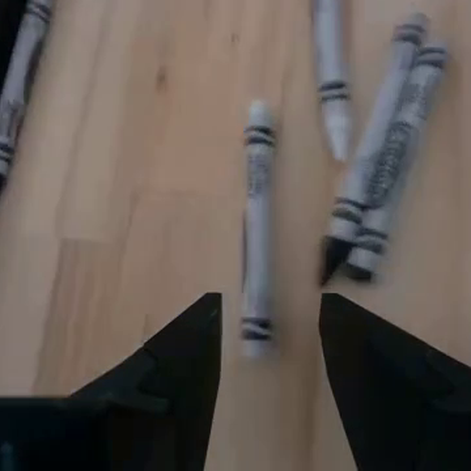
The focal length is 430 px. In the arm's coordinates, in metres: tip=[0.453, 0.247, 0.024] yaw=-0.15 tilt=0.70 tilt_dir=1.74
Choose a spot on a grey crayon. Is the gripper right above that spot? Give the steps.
Grey crayon: pixel (397, 156)
Going straight down, the gripper lands at: (290, 321)
Gap right in the picture ~ 0.034 m
Gap up in the picture ~ 0.047 m
Picture right, in the arm's axes = (cos(yaw), sin(yaw)) = (cos(-0.15), sin(-0.15)) = (0.989, -0.149)
Picture up, in the arm's axes = (-sin(yaw), cos(yaw)) = (0.149, 0.989)
Move = gap right * picture right + gap up * picture up = 0.034 * (0.989, -0.149) + 0.047 * (0.149, 0.989) = (0.041, 0.041) m
Target = tip + move = (0.453, 0.247) + (0.041, 0.041) = (0.494, 0.288) m
Distance to move = sqrt(0.041**2 + 0.041**2) = 0.058 m
Lined up (within 0.02 m)? 0.058 >= 0.02, so no
